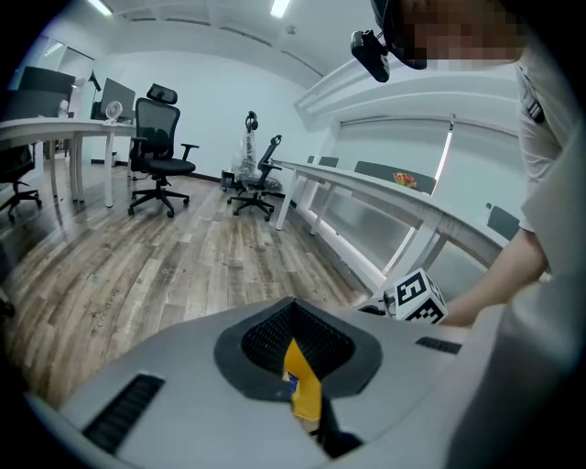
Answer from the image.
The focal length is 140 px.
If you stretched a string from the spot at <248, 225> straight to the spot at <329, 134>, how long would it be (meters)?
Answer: About 2.03 m.
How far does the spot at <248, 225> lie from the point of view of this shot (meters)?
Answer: About 1.39 m.
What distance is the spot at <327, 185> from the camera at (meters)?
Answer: About 2.21 m.
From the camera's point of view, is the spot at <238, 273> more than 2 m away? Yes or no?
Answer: No.
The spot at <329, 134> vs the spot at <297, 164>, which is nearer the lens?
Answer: The spot at <297, 164>.
